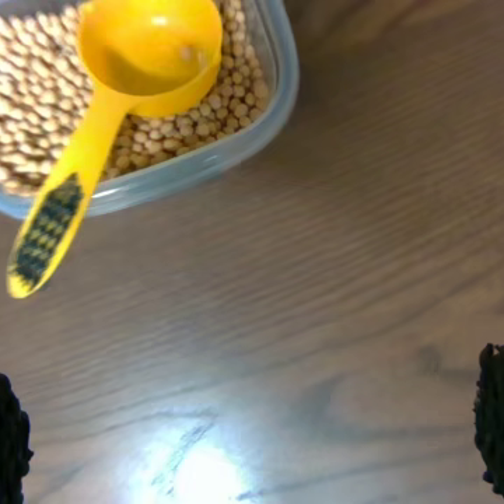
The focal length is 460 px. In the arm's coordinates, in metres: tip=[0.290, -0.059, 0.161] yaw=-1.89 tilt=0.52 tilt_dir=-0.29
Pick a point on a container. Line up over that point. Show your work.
Container: pixel (177, 172)
Going straight down, the gripper lands at: (243, 335)
Gap right in the image: about -0.029 m
Gap up in the image: about 0.077 m
Image right, in the arm's axes = (cos(yaw), sin(yaw)) = (cos(-1.89), sin(-1.89)) = (-0.314, -0.949)
Image up, in the arm's axes = (-sin(yaw), cos(yaw)) = (0.949, -0.314)
Move = gap right * image right + gap up * image up = -0.029 * (-0.314, -0.949) + 0.077 * (0.949, -0.314) = (0.082, 0.003) m
New position = tip + move = (0.290, -0.059) + (0.082, 0.003) = (0.372, -0.056) m
Distance to move = sqrt(0.082^2 + 0.003^2) = 0.082 m
Lined up to begin with (within 0.02 m)? 0.082 >= 0.02, so no
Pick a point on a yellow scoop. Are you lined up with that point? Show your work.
Yellow scoop: pixel (149, 42)
Going straight down, the gripper lands at: (243, 335)
Gap right in the image: about -0.046 m
Gap up in the image: about 0.145 m
Image right, in the arm's axes = (cos(yaw), sin(yaw)) = (cos(-1.89), sin(-1.89)) = (-0.314, -0.949)
Image up, in the arm's axes = (-sin(yaw), cos(yaw)) = (0.949, -0.314)
Move = gap right * image right + gap up * image up = -0.046 * (-0.314, -0.949) + 0.145 * (0.949, -0.314) = (0.152, -0.002) m
New position = tip + move = (0.290, -0.059) + (0.152, -0.002) = (0.442, -0.061) m
Distance to move = sqrt(0.152^2 + (-0.002)^2) = 0.152 m
Lined up (within 0.02 m)? 0.152 >= 0.02, so no
